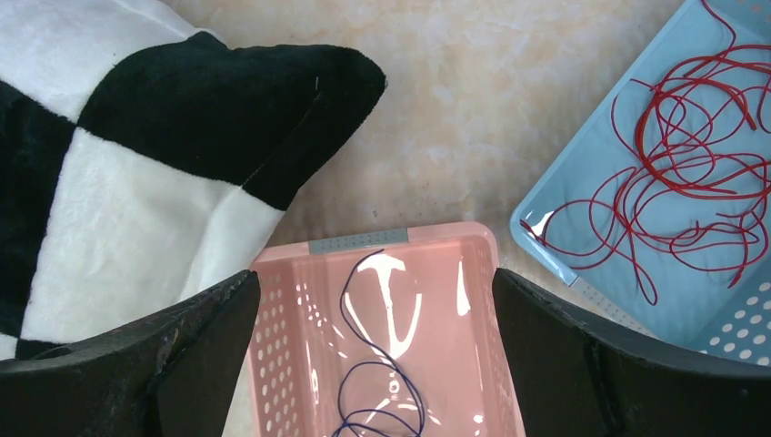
Input: how far is the light blue basket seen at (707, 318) in front of gripper along the direction its pointing
I need it in mm. Roughly is fine.
Output: ~75 millimetres
Input: Does the end effector need a leftward or rightward shift to align with the light blue basket?
Output: Right
